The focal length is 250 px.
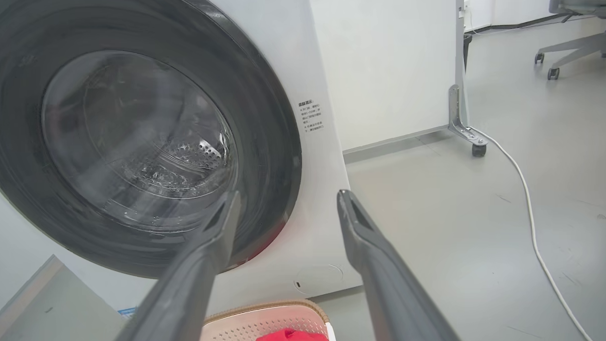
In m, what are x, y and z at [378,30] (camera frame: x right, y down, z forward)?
(0.255, -0.473, 0.868)

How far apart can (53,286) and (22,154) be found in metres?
1.029

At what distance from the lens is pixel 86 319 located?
74.6 centimetres

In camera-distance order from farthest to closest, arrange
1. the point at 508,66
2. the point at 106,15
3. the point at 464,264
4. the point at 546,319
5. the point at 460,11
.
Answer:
the point at 508,66 > the point at 460,11 > the point at 464,264 > the point at 546,319 > the point at 106,15

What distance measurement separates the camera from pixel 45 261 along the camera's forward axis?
0.947 meters

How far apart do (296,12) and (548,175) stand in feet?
2.900

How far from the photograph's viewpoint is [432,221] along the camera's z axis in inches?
28.08

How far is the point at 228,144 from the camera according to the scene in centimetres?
40.8

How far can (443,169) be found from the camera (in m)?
0.917

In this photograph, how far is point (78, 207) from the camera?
41.0 cm

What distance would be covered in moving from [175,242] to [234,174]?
0.176 m

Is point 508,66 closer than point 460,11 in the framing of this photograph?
No

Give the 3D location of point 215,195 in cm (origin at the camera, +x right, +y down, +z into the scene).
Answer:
(-16.1, 4.6, 44.5)

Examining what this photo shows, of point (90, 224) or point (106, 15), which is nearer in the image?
point (106, 15)

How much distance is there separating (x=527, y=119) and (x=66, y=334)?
1914mm

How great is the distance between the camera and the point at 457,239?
0.636 metres

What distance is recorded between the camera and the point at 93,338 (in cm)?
67.0

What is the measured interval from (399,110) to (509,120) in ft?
1.713

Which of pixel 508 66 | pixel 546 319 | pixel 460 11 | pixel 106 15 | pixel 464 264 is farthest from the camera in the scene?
pixel 508 66

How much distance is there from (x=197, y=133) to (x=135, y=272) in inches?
11.84

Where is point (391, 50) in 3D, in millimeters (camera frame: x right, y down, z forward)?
(311, -421, 901)

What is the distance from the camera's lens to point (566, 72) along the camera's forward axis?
4.422ft

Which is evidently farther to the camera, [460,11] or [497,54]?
[497,54]
